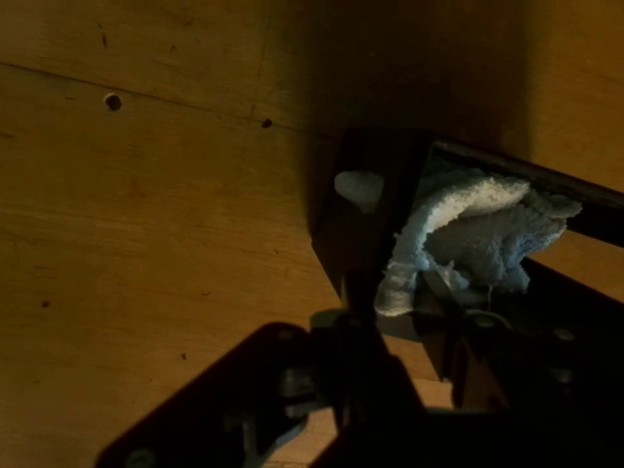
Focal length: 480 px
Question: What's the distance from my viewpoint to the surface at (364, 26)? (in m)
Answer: 0.287 m

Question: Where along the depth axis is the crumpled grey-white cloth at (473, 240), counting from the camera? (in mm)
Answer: 235 mm

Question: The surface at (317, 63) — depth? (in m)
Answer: 0.289 m

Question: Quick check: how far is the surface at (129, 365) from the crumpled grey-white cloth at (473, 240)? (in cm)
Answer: 23.4 cm

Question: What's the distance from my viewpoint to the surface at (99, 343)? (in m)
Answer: 0.312 m

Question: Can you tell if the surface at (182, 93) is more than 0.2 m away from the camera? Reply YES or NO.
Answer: YES

